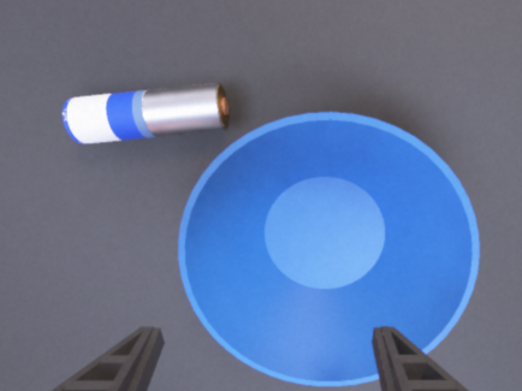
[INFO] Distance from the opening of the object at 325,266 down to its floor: 4 centimetres
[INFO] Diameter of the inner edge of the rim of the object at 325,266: 12 centimetres
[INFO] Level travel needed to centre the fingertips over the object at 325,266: 2 centimetres
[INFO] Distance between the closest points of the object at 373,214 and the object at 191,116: 2 centimetres
